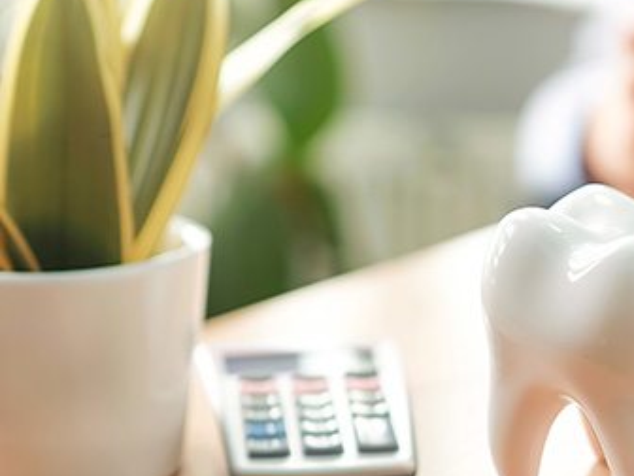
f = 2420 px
Query: For this image, determine the depth of the white tooth model @ (617, 340). Report lengths in cm.
Result: 70.0 centimeters
